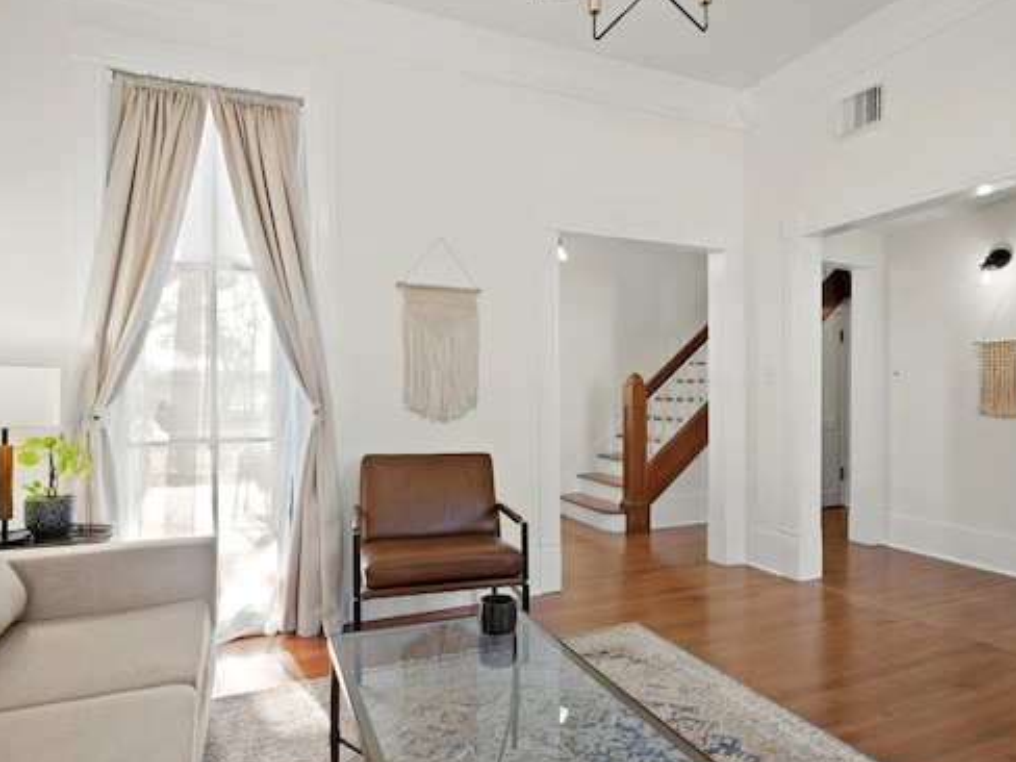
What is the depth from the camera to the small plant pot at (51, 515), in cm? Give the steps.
Edge pixels: (24, 517), (73, 517)
Real size parallel to the image plane ~ 19.7 cm
Apparent size = 73 - 24 = 49 px
Focal length ~ 690 px
Depth = focal length * real size / apparent size = 690 * 19.7 / 49 = 277.4 cm
